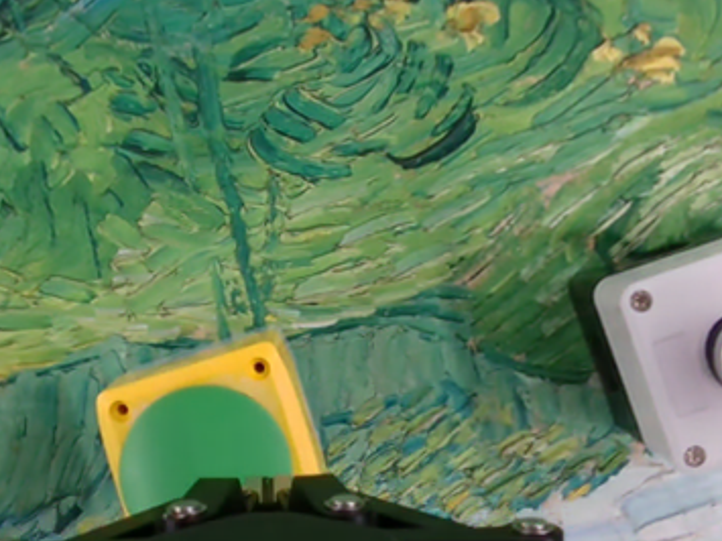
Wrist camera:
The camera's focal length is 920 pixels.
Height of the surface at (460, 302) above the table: 0.000 meters
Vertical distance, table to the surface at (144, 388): 0.066 meters
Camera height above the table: 0.399 meters
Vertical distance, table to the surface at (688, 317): 0.068 meters
